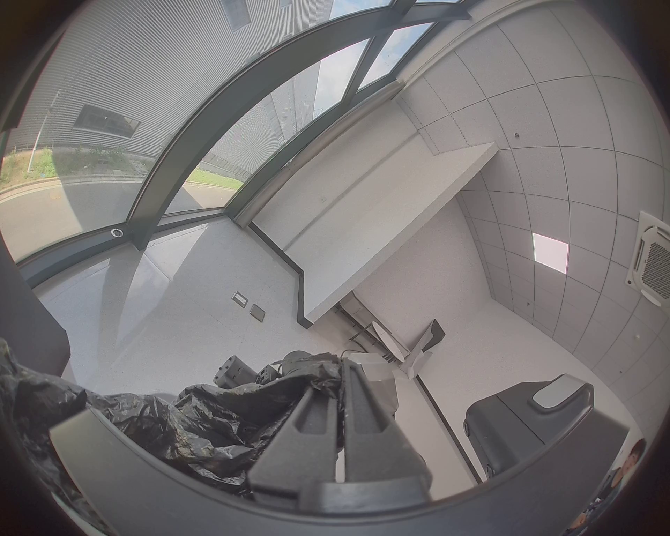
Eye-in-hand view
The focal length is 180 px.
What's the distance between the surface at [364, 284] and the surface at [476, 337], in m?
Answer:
approx. 3.150 metres
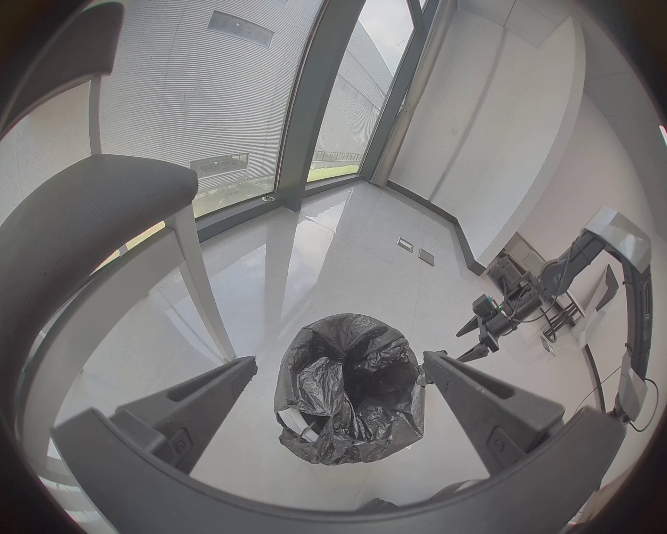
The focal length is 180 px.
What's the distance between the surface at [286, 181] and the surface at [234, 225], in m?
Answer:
approx. 0.390 metres
